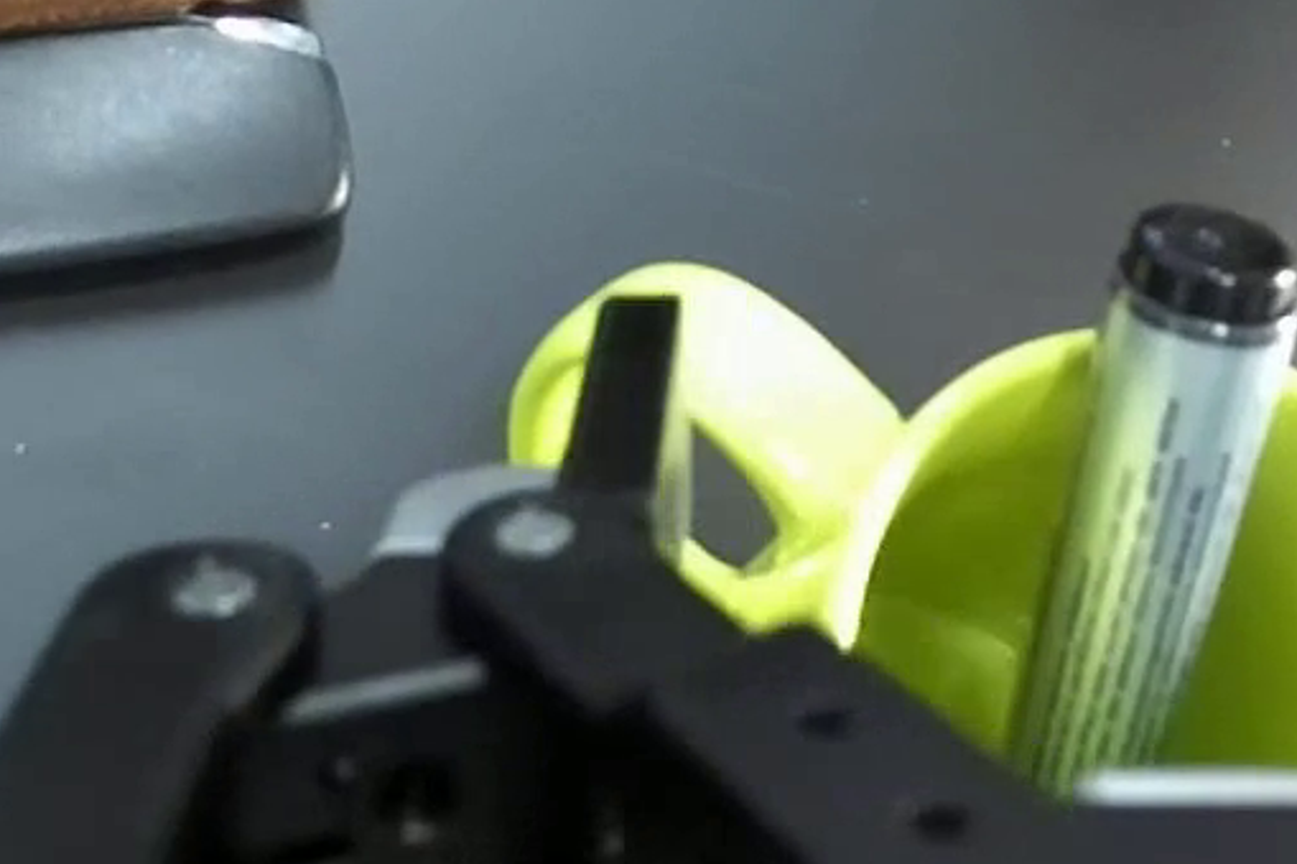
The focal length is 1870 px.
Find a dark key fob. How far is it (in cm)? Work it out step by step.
Location: (67, 149)
Endpoints: (48, 33), (75, 266)
Span in pixels = √((75 − 48)² + (266 − 33)²) = 235 px
True span ≈ 3.4 cm
Depth = focal length × true span ÷ span in pixels = 1870 × 3.4 ÷ 235 = 27.1 cm
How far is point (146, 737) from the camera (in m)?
0.10
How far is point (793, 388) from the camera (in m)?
0.20
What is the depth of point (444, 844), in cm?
11.6
